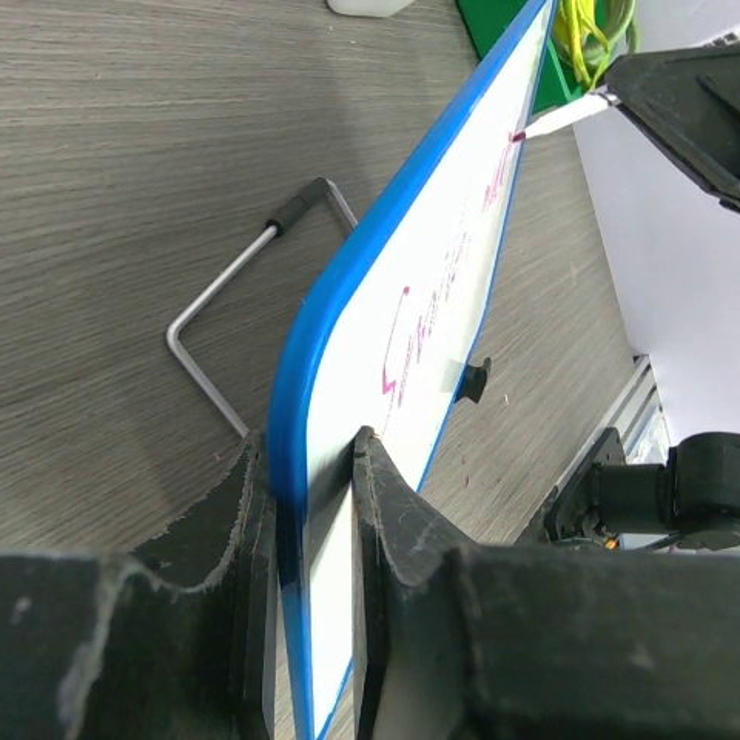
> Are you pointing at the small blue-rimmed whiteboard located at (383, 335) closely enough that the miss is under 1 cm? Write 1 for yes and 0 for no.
0
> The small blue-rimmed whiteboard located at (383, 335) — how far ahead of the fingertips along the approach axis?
The small blue-rimmed whiteboard located at (383, 335) is 0.5 in ahead.
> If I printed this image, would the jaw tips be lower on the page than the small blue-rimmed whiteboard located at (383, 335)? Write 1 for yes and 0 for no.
1.
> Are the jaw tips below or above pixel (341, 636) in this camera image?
In the camera image, the jaw tips are above pixel (341, 636).
